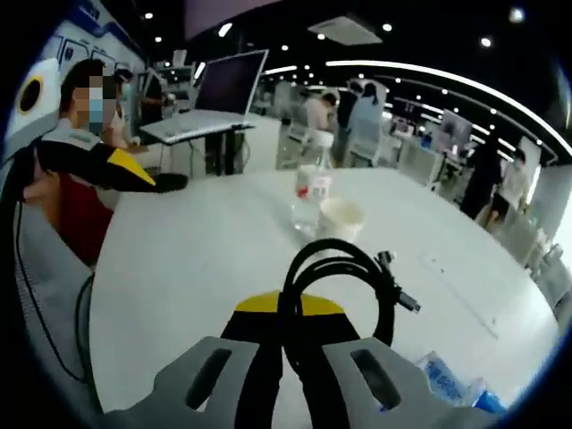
Find the true width of the bottle at column 315, row 169. Measure in cm.
5.4
Which is further off, the bottle at column 315, row 169 or the monitor at column 229, row 82?
monitor
dist the monitor at column 229, row 82 to the bottle at column 315, row 169 in cm?
47.2
